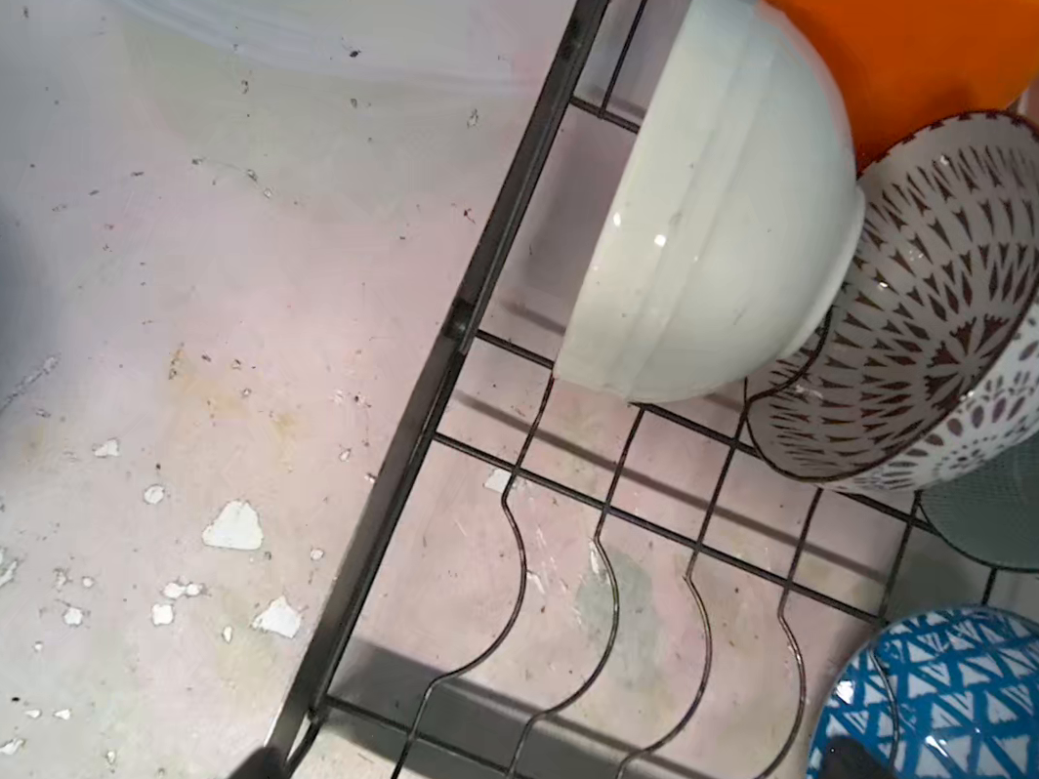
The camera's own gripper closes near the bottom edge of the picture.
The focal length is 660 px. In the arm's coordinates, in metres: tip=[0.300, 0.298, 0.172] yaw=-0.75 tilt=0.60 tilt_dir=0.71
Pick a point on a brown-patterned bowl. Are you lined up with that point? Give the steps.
Brown-patterned bowl: pixel (981, 227)
Going straight down, the gripper lands at: (513, 597)
Gap right in the image ≈ 0.145 m
Gap up in the image ≈ 0.114 m
Image right, in the arm's axes = (cos(yaw), sin(yaw)) = (cos(-0.75), sin(-0.75)) = (0.732, -0.682)
Image up, in the arm's axes = (-sin(yaw), cos(yaw)) = (0.682, 0.732)
Move = gap right × image right + gap up × image up = 0.145 × (0.732, -0.682) + 0.114 × (0.682, 0.732) = (0.184, -0.015) m
Target = tip + move = (0.300, 0.298) + (0.184, -0.015) = (0.484, 0.283) m
Distance to move = √(0.184² + (-0.015)²) = 0.185 m
Lined up (within 0.02 m)? 0.185 ≥ 0.02, so no
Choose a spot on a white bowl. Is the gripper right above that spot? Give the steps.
White bowl: pixel (734, 219)
Going straight down, the gripper lands at: (513, 597)
Gap right in the image ≈ 0.049 m
Gap up in the image ≈ 0.097 m
Image right, in the arm's axes = (cos(yaw), sin(yaw)) = (cos(-0.75), sin(-0.75)) = (0.732, -0.682)
Image up, in the arm's axes = (-sin(yaw), cos(yaw)) = (0.682, 0.732)
Move = gap right × image right + gap up × image up = 0.049 × (0.732, -0.682) + 0.097 × (0.682, 0.732) = (0.102, 0.038) m
Target = tip + move = (0.300, 0.298) + (0.102, 0.038) = (0.402, 0.336) m
Distance to move = √(0.102² + 0.038²) = 0.109 m
Lined up (within 0.02 m)? 0.109 ≥ 0.02, so no
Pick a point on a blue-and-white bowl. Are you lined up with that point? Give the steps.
Blue-and-white bowl: pixel (1008, 735)
Going straight down, the gripper lands at: (513, 597)
Gap right in the image ≈ 0.148 m
Gap up in the image ≈ -0.031 m
Image right, in the arm's axes = (cos(yaw), sin(yaw)) = (cos(-0.75), sin(-0.75)) = (0.732, -0.682)
Image up, in the arm's axes = (-sin(yaw), cos(yaw)) = (0.682, 0.732)
Move = gap right × image right + gap up × image up = 0.148 × (0.732, -0.682) + (-0.031) × (0.682, 0.732) = (0.087, -0.124) m
Target = tip + move = (0.300, 0.298) + (0.087, -0.124) = (0.387, 0.174) m
Distance to move = √(0.087² + (-0.124)²) = 0.151 m
Lined up (within 0.02 m)? 0.151 ≥ 0.02, so no
